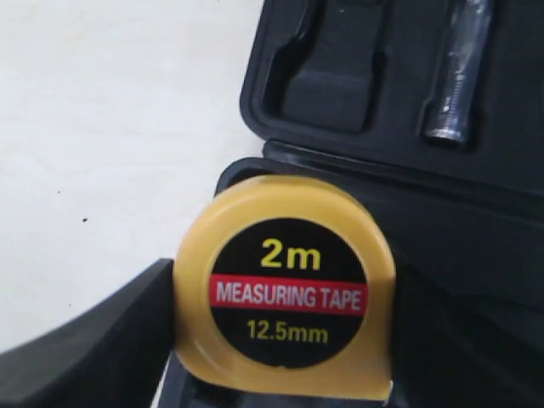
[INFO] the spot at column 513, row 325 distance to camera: 6 in
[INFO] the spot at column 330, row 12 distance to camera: 7 in
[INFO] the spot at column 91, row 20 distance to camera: 9 in
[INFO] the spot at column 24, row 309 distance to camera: 8 in
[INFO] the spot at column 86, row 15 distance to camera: 9 in
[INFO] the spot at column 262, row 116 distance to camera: 7 in
